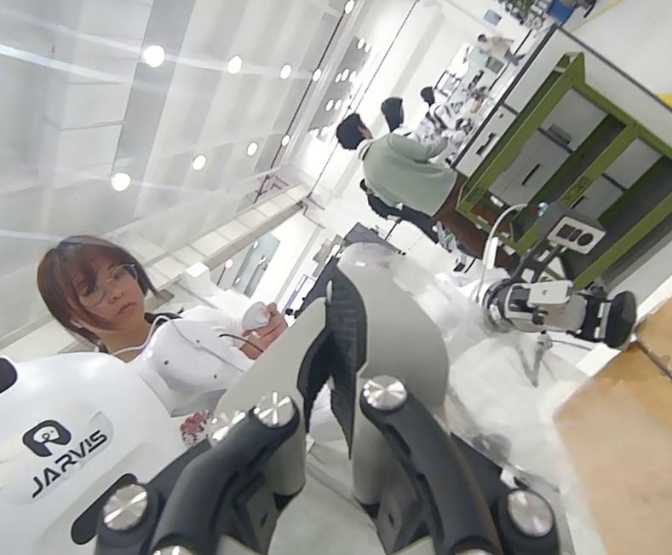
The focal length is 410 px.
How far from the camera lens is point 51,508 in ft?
0.981

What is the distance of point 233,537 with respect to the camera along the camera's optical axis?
0.220 feet

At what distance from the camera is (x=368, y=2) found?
20.328 feet

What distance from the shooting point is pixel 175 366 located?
53.7 centimetres

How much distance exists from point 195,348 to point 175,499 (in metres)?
0.529

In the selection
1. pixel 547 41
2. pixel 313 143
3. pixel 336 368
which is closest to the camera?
pixel 336 368

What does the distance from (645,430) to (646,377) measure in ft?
0.169

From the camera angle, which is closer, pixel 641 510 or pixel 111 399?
pixel 641 510

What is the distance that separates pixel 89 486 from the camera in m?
0.324

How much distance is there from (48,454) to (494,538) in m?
0.384

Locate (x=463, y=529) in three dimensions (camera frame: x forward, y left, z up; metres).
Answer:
(0.059, -0.019, -0.038)

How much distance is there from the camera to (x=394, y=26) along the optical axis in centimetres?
609.3

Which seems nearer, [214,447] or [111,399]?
[214,447]

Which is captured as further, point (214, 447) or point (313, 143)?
point (313, 143)

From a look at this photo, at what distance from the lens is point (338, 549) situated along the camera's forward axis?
2.477 feet

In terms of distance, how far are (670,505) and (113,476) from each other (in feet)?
1.431

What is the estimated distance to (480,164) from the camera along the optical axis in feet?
6.067

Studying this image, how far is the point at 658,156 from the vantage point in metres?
1.462

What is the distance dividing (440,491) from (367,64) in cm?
707.0

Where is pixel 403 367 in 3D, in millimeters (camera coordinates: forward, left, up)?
(96, -15, -22)

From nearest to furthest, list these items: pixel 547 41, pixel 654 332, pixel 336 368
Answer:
1. pixel 336 368
2. pixel 654 332
3. pixel 547 41

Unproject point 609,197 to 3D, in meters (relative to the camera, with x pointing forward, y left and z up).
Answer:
(1.643, -1.121, 0.329)
